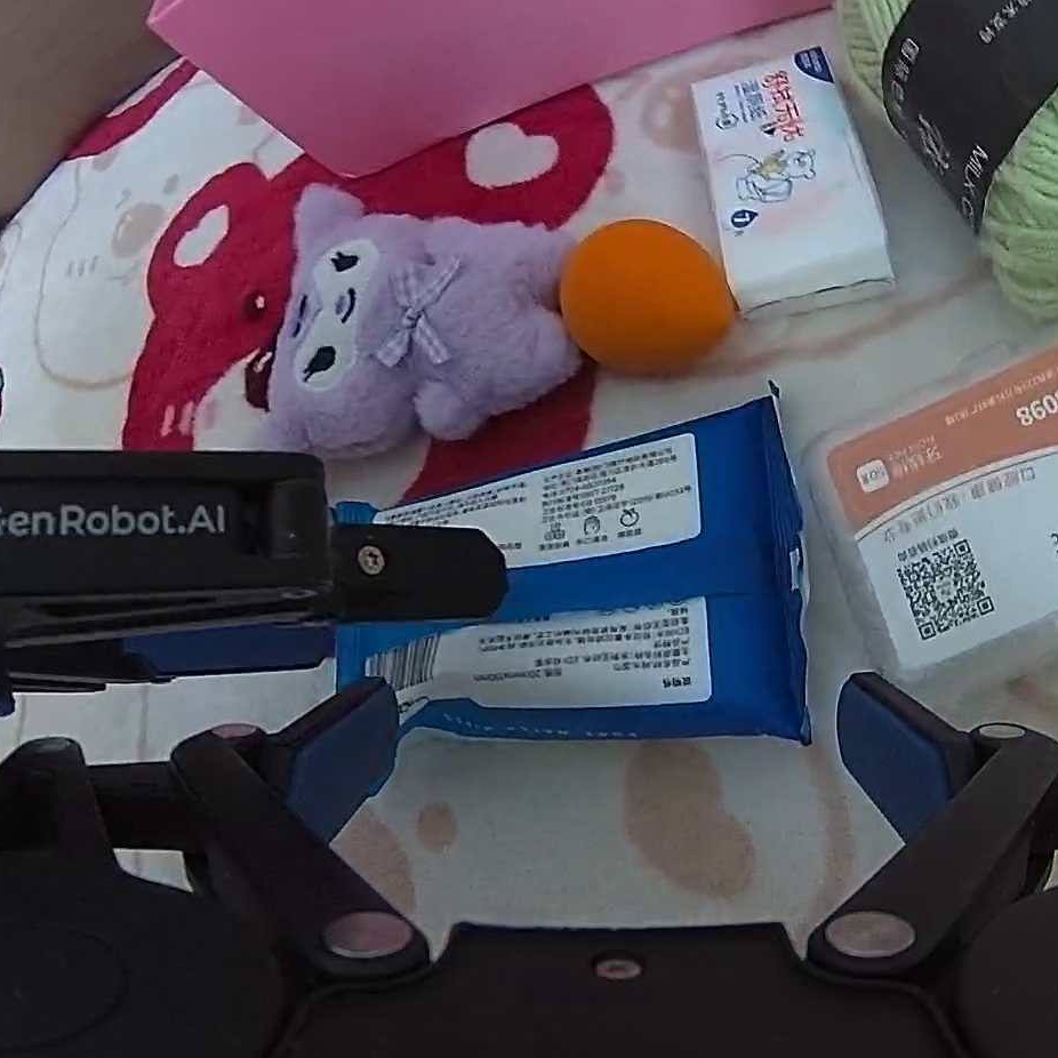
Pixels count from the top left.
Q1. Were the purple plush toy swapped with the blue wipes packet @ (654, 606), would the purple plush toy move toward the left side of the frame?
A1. no

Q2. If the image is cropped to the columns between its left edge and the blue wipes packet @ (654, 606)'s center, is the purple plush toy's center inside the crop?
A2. yes

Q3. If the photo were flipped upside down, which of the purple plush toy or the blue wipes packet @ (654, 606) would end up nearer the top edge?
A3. the blue wipes packet

